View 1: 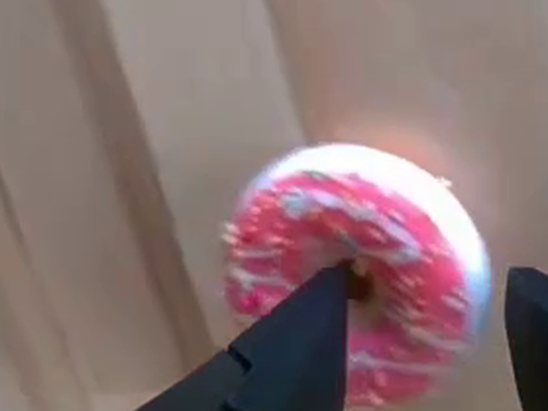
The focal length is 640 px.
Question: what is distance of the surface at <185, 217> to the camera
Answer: About 0.152 m

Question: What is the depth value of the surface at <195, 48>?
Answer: About 0.136 m

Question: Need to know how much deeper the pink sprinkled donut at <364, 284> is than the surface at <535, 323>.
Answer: About 0.026 m

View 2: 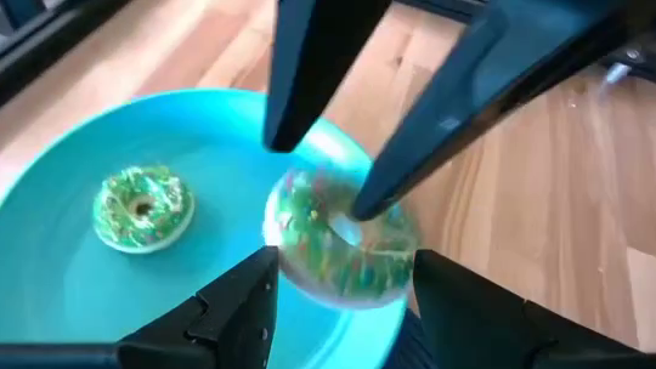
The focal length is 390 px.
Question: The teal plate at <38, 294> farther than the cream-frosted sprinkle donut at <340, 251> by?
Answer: About 0.078 m

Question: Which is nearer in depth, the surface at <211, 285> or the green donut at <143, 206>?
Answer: The surface at <211, 285>

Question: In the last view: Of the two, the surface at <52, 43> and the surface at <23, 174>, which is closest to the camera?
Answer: The surface at <23, 174>

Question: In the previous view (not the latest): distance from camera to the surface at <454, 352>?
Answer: About 0.108 m

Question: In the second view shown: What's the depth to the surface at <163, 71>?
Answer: About 0.295 m

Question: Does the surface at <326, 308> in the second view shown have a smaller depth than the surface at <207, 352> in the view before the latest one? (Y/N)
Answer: N

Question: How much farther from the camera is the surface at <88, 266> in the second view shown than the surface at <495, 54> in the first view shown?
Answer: 0.091 m

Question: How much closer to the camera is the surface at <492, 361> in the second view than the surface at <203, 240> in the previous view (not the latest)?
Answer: 0.082 m

